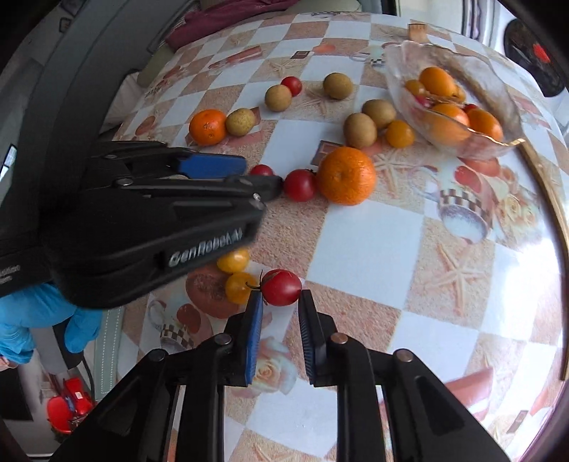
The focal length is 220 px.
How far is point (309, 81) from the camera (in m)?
0.182
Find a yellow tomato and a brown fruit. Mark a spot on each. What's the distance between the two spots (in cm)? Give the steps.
Yellow tomato: pixel (234, 262), depth ~ 14.0 cm
Brown fruit: pixel (338, 87), depth ~ 14.9 cm
Gap across the image ~ 16.6 cm
Depth gap = 14.9 - 14.0 = 0.9 cm
Total distance = sqrt(gap across the image**2 + depth gap**2) = sqrt(16.6**2 + 0.9**2) = 16.6 cm
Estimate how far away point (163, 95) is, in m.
0.284
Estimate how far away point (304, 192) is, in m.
0.137
